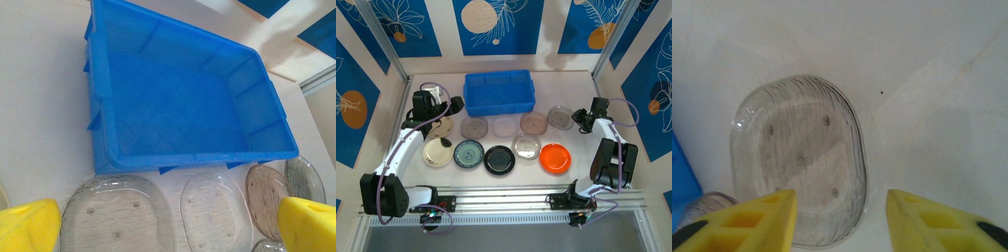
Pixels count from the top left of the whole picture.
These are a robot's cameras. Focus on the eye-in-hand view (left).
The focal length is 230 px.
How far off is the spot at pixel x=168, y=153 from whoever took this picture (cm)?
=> 37.0
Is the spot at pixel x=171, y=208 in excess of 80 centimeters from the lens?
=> No.
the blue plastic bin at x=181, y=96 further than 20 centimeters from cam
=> Yes.
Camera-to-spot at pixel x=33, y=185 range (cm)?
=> 25.5
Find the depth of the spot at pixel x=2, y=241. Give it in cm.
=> 6.3
